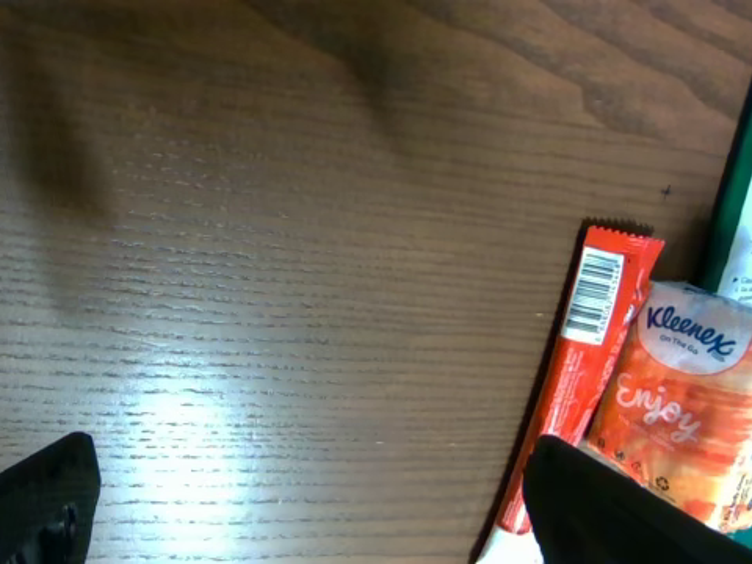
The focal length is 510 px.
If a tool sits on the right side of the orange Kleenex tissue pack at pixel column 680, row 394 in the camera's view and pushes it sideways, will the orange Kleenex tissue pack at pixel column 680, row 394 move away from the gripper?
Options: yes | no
no
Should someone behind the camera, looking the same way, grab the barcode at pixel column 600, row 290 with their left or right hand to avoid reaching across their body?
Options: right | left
right
